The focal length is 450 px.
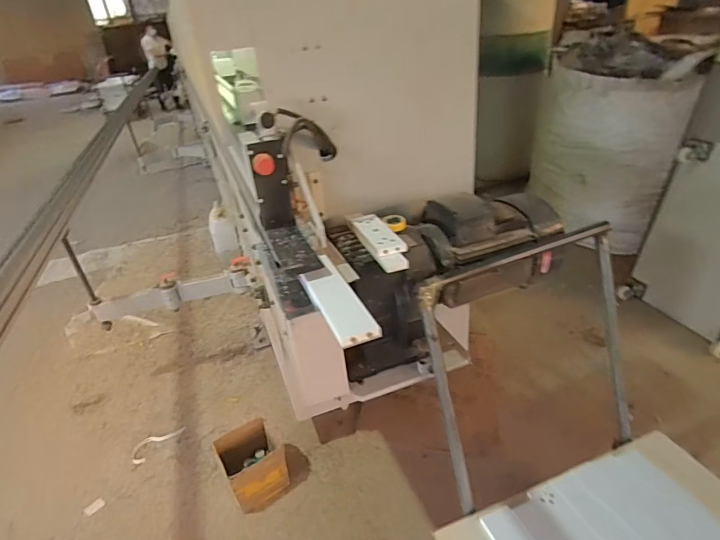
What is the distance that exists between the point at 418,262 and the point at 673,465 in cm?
92.3

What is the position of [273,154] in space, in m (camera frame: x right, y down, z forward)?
(-0.197, -0.265, 1.021)

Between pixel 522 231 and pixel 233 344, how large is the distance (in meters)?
1.618

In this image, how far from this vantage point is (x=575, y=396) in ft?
5.802

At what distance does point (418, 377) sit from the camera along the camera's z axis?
115.4 cm

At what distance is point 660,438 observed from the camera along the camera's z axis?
126.0 cm

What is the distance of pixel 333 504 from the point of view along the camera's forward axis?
1.476 m

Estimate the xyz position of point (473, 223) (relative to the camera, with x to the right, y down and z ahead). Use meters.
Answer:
(0.282, -0.115, 1.108)

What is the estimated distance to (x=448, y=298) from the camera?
3.829 feet

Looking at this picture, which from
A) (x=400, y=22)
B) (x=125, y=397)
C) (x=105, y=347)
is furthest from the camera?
(x=105, y=347)

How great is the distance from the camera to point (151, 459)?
5.648 ft

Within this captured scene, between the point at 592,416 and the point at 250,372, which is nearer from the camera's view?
the point at 592,416

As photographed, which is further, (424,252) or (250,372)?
(250,372)

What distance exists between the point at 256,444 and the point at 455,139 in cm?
125.1

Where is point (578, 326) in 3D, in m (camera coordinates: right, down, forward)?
(1.129, 0.292, 2.309)

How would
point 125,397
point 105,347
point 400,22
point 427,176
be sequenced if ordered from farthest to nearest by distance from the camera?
point 105,347
point 125,397
point 427,176
point 400,22

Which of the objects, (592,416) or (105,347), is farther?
(105,347)

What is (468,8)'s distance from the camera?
119.8 centimetres

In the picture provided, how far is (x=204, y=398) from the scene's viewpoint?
198.3 centimetres

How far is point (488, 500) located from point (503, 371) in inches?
29.03

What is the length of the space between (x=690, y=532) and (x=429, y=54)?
53.49 inches

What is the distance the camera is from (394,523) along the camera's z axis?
1.383 m

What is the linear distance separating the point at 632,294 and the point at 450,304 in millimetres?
1463
